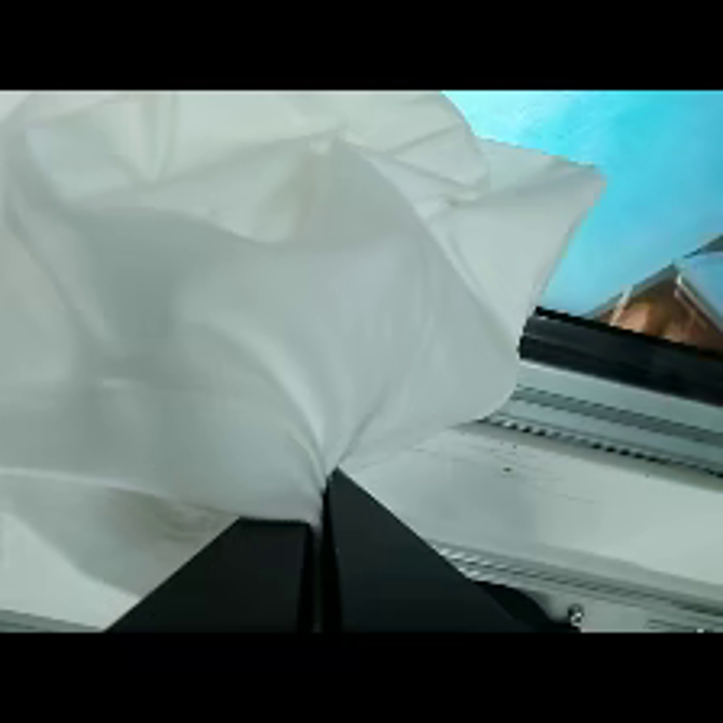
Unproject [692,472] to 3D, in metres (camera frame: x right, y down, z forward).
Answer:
(0.193, 0.037, 0.379)

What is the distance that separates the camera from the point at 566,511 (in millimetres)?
409

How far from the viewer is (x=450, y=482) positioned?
15.98 inches

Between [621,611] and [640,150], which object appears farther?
[621,611]

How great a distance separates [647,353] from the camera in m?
0.352

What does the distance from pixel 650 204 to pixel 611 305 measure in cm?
4.7

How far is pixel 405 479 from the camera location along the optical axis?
0.406 meters

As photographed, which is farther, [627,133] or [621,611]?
[621,611]

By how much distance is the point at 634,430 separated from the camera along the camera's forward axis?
37.1 centimetres

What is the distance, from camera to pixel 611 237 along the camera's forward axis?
33.0 cm

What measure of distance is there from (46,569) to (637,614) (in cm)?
35.0

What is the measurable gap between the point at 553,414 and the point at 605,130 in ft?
0.445

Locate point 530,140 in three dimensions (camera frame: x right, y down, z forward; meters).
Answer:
(0.092, -0.111, 0.316)

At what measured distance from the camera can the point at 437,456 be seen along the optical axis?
0.399m

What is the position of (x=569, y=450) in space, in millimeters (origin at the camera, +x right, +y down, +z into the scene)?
(134, 26, 387)

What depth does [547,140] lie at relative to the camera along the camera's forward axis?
315 mm

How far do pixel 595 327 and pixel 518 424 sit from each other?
0.063m

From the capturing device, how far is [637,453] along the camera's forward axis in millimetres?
380

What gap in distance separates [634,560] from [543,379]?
0.134 m

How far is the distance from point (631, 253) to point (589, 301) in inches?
1.08
